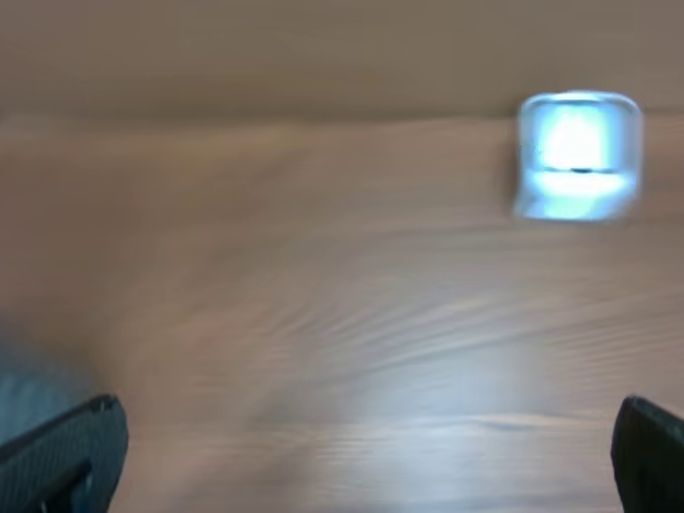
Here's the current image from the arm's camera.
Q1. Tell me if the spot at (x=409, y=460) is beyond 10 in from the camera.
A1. Yes.

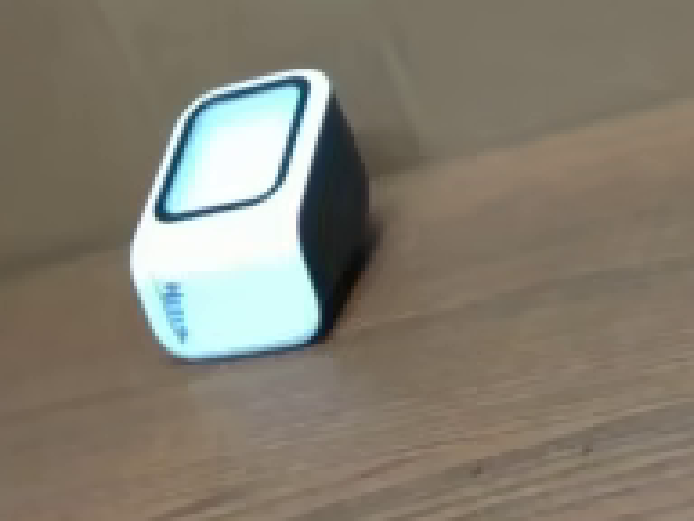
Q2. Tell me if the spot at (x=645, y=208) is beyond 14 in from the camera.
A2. Yes.

